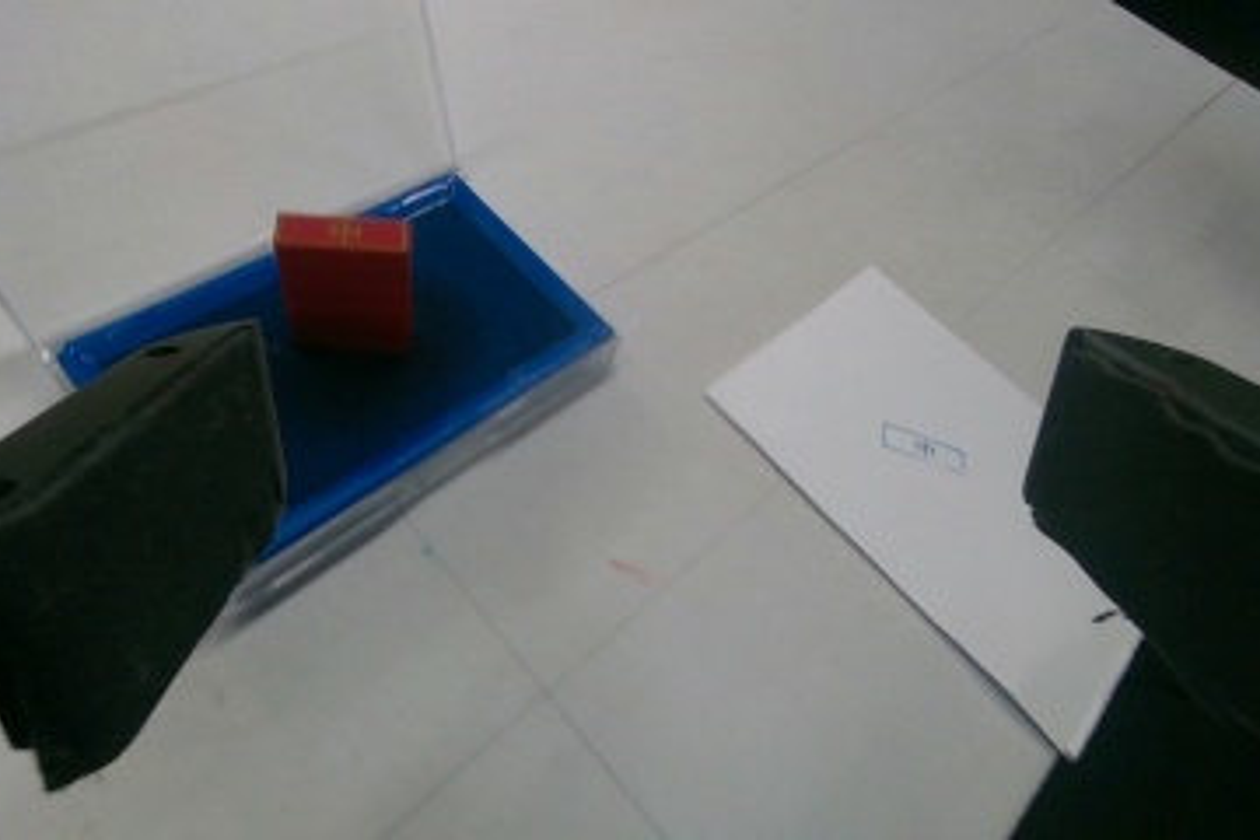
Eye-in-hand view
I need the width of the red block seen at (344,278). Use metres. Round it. 0.03
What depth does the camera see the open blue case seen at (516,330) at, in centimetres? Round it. 23
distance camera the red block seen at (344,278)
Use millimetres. 193
